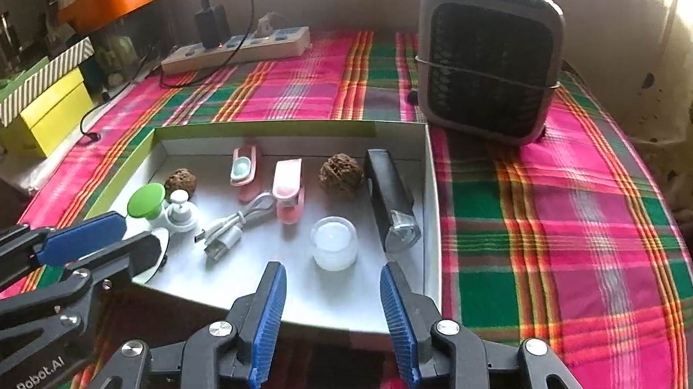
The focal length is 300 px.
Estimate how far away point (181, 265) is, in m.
0.18
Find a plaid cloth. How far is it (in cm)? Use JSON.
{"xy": [578, 209], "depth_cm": 17.8}
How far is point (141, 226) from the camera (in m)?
0.21
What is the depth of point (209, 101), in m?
0.34
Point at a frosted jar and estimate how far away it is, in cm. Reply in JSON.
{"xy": [334, 243], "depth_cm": 16.7}
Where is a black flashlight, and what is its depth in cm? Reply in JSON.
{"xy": [388, 198], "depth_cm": 17.0}
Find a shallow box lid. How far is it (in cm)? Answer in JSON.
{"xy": [433, 209], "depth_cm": 16.1}
